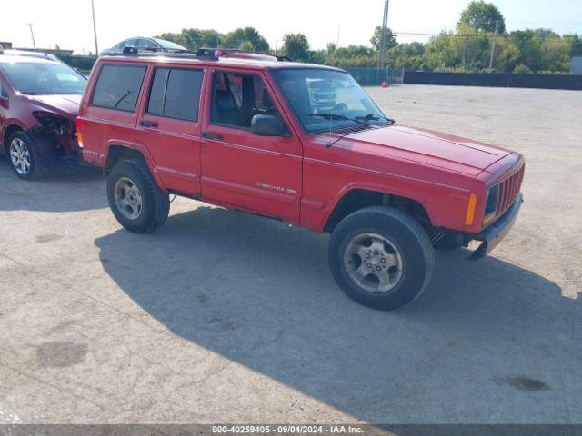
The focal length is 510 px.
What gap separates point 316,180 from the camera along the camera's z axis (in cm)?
446

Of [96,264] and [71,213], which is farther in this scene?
[71,213]

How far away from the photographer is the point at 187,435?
2.88 meters

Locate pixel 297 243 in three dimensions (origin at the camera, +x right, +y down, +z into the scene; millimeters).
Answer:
(79, 301, 5887)

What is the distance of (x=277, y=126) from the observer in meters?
4.41

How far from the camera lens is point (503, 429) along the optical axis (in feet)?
9.76

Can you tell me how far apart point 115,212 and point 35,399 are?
3.21 meters

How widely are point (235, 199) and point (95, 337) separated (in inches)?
74.2

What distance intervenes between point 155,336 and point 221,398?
929 millimetres

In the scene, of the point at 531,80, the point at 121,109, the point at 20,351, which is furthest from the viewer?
the point at 531,80

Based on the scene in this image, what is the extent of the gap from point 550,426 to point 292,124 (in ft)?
9.74

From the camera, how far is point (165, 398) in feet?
10.4

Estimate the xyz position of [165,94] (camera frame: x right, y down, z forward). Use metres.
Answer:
(-1.33, -1.32, 5.39)

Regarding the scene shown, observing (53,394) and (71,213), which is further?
(71,213)

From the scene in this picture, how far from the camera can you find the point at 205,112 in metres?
5.05

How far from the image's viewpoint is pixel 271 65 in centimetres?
479

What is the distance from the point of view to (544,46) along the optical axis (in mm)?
78688

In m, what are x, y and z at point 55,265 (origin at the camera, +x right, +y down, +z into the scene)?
(-2.36, 0.48, 5.09)

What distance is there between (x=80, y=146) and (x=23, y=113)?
2.43 m

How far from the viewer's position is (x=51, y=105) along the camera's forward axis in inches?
317

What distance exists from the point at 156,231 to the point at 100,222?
0.84m

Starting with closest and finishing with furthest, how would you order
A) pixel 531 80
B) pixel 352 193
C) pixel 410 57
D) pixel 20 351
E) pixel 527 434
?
1. pixel 527 434
2. pixel 20 351
3. pixel 352 193
4. pixel 531 80
5. pixel 410 57

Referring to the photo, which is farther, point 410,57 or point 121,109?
point 410,57
